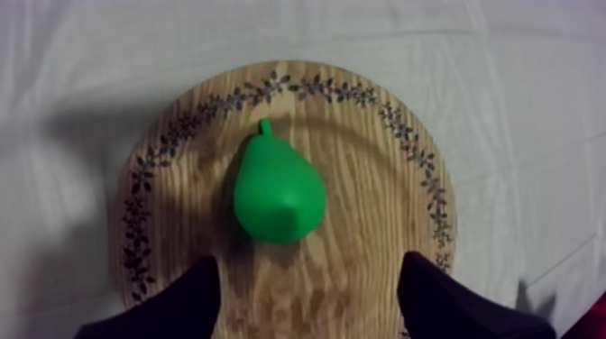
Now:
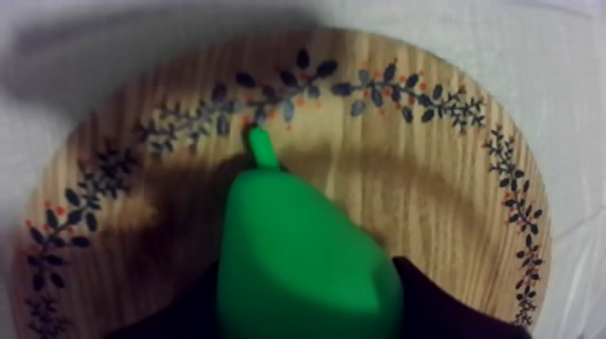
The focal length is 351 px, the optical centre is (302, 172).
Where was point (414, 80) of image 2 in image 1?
[330, 81]
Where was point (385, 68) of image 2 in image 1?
[314, 77]
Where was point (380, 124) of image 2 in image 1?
[314, 104]
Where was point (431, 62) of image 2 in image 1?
[339, 72]
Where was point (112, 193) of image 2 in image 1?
[185, 137]
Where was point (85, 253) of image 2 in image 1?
[166, 170]
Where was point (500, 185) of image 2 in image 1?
[395, 136]
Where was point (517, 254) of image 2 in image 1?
[421, 183]
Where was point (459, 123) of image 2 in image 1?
[360, 102]
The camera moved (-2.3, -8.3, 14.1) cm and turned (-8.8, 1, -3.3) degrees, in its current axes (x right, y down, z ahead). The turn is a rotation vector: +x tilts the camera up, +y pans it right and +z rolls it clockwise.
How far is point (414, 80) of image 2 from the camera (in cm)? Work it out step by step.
Match in image 1: (330, 81)
Lens distortion: too large to triangulate
Depth by eye ~ 14.2 cm
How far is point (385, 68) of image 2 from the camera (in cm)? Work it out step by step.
Match in image 1: (314, 77)
Lens distortion: small
Corrected for the turn = (314, 77) rotated by (8.8, -1, 3.3) degrees = (316, 17)
Disparity in x = 316 - 385 = -69 px
Pixels from centre = 316 - 302 = 14 px
Depth = (focal length * move right - pixels from centre * move ahead) / disparity = (351 * (-2.3) - 14 * 14.1) / (-69) = (-807.3 - 197.4) / (-69) = -1004.7 / (-69) = 14.6 cm
